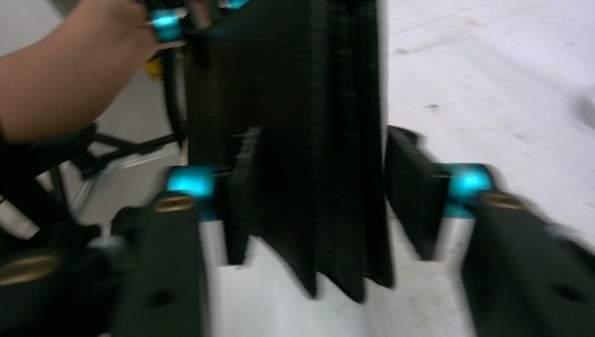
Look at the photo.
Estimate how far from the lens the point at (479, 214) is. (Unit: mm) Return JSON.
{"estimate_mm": 71}
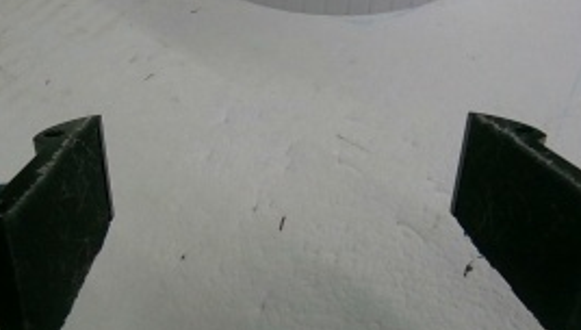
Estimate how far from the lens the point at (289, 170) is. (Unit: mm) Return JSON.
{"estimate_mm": 164}
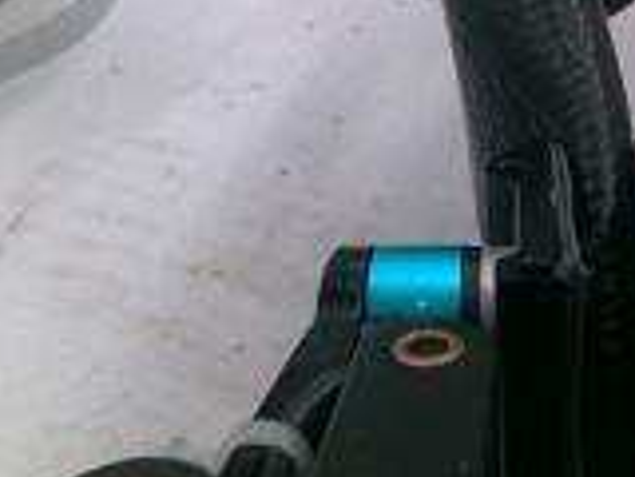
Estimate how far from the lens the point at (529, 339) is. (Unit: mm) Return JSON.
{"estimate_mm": 81}
